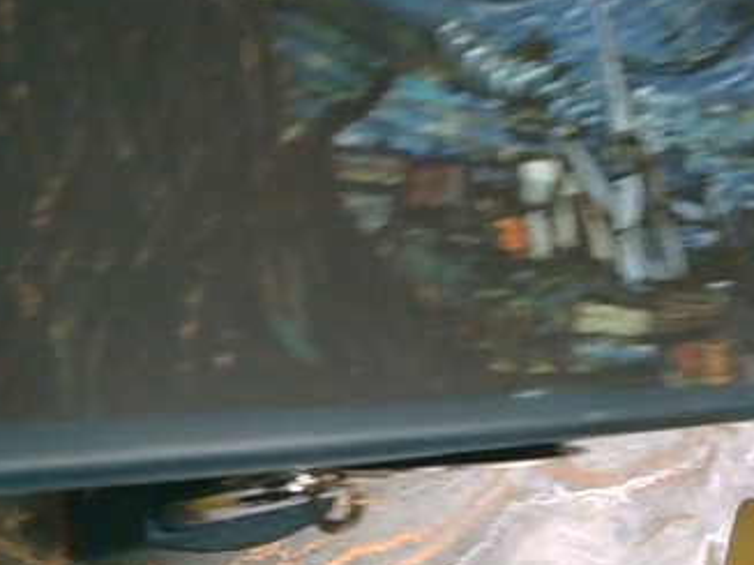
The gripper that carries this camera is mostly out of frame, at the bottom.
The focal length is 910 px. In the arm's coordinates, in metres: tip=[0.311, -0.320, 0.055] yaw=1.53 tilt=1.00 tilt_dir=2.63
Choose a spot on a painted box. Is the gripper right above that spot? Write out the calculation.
Painted box: at (517, 3)
Where the gripper would land: (177, 554)
Gap right in the image ≈ -0.013 m (measured parallel to the ground, though from here the point appears right of the landing spot)
Gap up in the image ≈ 0.038 m
Image right, in the arm's axes = (cos(yaw), sin(yaw)) = (cos(1.53), sin(1.53)) = (0.041, 0.999)
Image up, in the arm's axes = (-sin(yaw), cos(yaw)) = (-0.999, 0.041)
Move = gap right × image right + gap up × image up = -0.013 × (0.041, 0.999) + 0.038 × (-0.999, 0.041) = (-0.038, -0.011) m
Target = tip + move = (0.311, -0.320) + (-0.038, -0.011) = (0.273, -0.331) m
Distance to move = √((-0.038)² + (-0.011)²) = 0.040 m
Lined up (within 0.02 m)? 0.040 ≥ 0.02, so no
